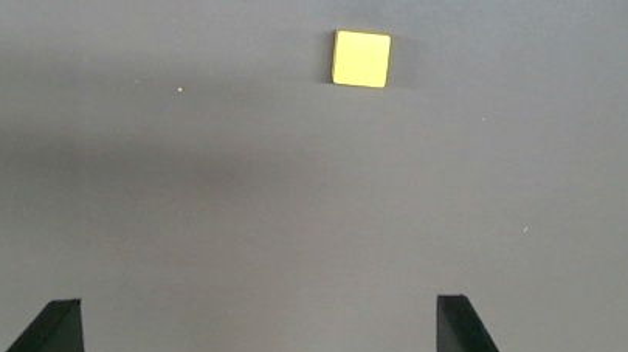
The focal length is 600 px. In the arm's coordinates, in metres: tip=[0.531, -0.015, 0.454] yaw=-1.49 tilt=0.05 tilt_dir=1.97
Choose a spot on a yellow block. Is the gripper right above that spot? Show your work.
Yellow block: pixel (360, 51)
Spot straight below the gripper: (308, 87)
Error right in the image ≈ 0.051 m
Error up in the image ≈ 0.040 m
Image right, in the arm's axes = (cos(yaw), sin(yaw)) = (cos(-1.49), sin(-1.49)) = (0.081, -0.997)
Image up, in the arm's axes = (-sin(yaw), cos(yaw)) = (0.997, 0.081)
Move = error right × image right + error up × image up = 0.051 × (0.081, -0.997) + 0.040 × (0.997, 0.081) = (0.044, -0.048) m
Goal = tip + move = (0.531, -0.015) + (0.044, -0.048) = (0.575, -0.063) m
Length of the move = √(0.044² + (-0.048)²) = 0.065 m
Lined up (within 0.02 m)? 0.065 ≥ 0.02, so no
